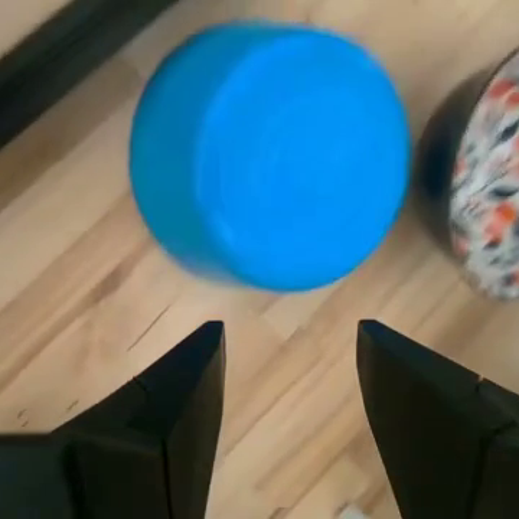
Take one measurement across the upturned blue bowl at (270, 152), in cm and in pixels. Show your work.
True span ≈ 11.4 cm
Edges: (131, 123), (407, 185)
Apparent span = √((407 − 131)² + (185 − 123)²) = 283 px
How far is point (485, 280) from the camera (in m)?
0.24
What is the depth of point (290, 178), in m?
0.17
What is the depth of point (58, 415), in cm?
19.6
